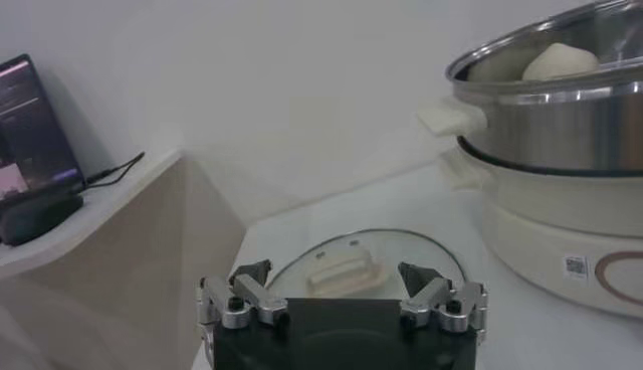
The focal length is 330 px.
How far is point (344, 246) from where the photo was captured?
512mm

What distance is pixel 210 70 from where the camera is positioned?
2.012 feet

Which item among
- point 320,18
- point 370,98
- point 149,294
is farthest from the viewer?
point 149,294

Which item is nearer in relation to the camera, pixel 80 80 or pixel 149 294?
pixel 80 80

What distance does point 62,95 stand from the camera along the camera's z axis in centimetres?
64.5

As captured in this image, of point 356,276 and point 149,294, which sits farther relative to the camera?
point 149,294

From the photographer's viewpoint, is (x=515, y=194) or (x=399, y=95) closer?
(x=515, y=194)

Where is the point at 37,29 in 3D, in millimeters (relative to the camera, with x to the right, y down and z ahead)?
(-523, -287, 601)

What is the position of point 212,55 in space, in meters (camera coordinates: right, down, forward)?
(-0.202, -0.239, 0.603)

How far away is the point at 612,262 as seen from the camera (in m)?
0.260

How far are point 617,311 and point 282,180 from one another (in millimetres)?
545

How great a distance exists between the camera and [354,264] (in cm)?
39.2

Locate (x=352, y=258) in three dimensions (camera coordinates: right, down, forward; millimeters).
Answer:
(35, 86, 395)

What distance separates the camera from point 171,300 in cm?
82.0

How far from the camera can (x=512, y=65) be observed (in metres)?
0.397

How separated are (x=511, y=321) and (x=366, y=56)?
46.4cm

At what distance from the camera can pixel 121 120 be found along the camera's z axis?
0.658 meters

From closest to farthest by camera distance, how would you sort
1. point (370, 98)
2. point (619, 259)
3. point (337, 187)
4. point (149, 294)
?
point (619, 259), point (370, 98), point (337, 187), point (149, 294)

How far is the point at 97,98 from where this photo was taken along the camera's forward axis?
644 mm

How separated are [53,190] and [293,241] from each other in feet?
1.597

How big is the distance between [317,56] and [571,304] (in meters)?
0.509

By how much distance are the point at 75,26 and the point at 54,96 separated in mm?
147
